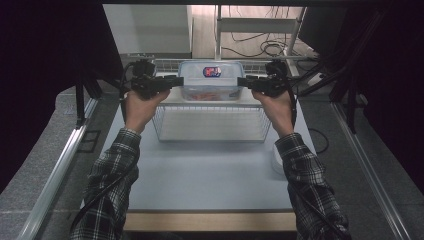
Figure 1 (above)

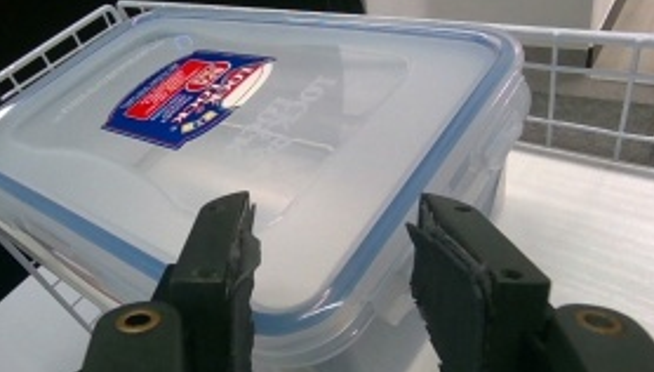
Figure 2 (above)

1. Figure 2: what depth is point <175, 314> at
68 millimeters
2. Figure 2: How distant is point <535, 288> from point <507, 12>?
1704 millimeters
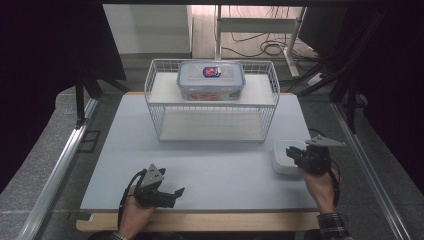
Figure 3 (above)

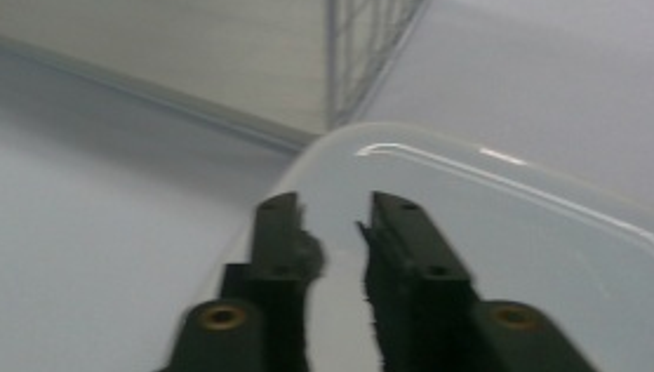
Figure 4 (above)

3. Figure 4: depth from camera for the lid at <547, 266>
214 millimeters
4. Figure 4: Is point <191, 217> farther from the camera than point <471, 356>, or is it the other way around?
point <191, 217>
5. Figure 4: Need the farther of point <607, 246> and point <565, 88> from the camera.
point <565, 88>
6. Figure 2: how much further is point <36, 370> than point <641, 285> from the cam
64 millimeters
